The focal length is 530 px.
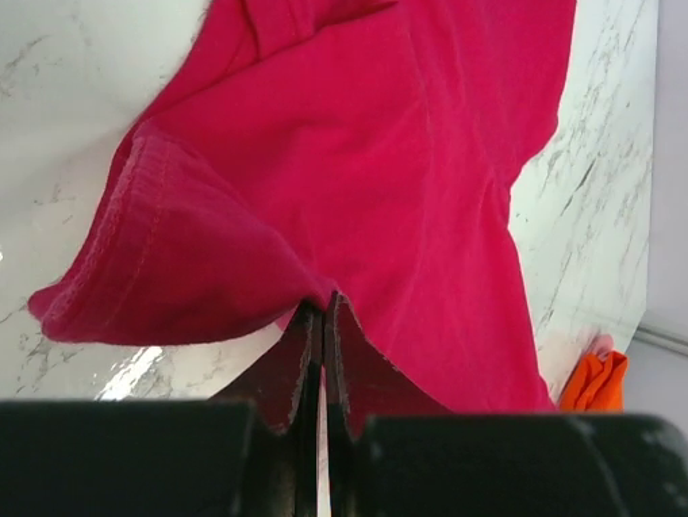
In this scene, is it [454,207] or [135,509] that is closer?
[135,509]

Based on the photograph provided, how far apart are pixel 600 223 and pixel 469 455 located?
681 millimetres

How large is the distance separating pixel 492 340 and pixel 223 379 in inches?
10.77

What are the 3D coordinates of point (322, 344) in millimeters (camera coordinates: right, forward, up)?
(-5, 112, -18)

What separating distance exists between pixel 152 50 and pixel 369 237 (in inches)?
5.81

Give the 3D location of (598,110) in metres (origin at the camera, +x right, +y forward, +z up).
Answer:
(0.255, 0.531, 0.149)

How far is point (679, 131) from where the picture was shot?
27.07 inches

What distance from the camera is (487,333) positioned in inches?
17.63

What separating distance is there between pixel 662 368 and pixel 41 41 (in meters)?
1.084

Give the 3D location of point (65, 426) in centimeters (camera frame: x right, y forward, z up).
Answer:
(-1.7, 3.3, -1.1)

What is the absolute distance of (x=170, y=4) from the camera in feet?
0.614

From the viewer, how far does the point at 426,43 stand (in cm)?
28.6

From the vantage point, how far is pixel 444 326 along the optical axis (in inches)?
15.47

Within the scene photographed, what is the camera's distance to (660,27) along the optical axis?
607 mm

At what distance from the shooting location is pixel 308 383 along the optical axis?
0.091m

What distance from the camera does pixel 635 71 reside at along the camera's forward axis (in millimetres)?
588

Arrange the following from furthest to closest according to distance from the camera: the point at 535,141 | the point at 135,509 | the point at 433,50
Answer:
the point at 535,141 > the point at 433,50 > the point at 135,509

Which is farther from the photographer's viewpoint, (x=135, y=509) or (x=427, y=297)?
(x=427, y=297)

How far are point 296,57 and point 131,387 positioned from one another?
156mm

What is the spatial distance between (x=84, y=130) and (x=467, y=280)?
29.5 cm

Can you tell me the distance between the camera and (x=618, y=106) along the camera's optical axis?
22.59 inches

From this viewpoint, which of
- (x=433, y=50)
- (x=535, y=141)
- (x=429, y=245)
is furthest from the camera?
(x=535, y=141)
